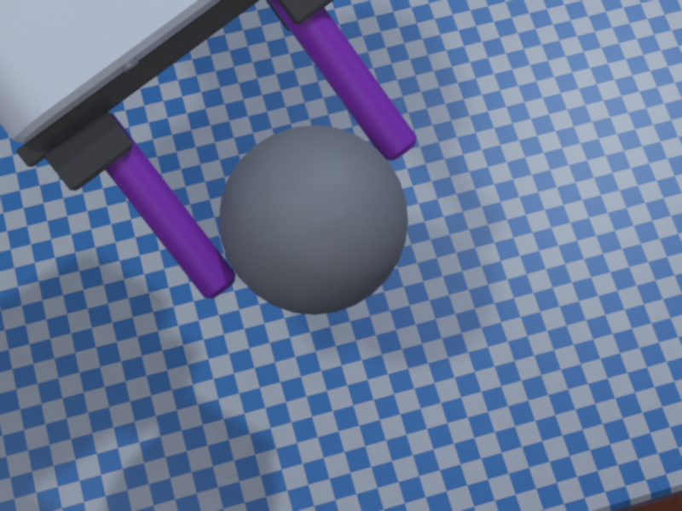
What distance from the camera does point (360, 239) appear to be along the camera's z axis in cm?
32.3

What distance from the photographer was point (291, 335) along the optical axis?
0.456m

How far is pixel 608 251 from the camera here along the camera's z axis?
1.547 feet

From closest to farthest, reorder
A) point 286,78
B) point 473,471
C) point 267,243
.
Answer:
point 267,243 → point 473,471 → point 286,78

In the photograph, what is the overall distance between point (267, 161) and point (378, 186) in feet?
0.107

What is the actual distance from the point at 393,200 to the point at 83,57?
0.095 m

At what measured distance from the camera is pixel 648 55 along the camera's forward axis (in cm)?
50.4

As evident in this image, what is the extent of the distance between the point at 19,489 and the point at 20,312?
0.230 ft

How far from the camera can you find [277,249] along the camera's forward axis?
0.322 metres

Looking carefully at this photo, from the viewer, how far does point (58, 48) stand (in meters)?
0.304

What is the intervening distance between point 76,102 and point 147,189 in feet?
0.105

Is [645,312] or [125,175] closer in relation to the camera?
[125,175]

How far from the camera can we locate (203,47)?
0.501 metres

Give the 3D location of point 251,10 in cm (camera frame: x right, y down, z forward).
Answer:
(-4.0, -10.8, 50.8)

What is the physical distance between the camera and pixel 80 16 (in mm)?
305

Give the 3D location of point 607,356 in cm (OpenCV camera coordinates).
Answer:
(10.5, 4.0, 45.6)

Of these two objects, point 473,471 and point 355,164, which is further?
point 473,471

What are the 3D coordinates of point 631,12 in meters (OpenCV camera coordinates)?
(0.128, -0.108, 0.511)

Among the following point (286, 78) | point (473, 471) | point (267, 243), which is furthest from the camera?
point (286, 78)

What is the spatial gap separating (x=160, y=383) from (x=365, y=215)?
15.9 cm

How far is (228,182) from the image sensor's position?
34.1cm

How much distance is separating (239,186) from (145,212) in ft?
0.094

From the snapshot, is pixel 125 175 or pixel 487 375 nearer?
pixel 125 175
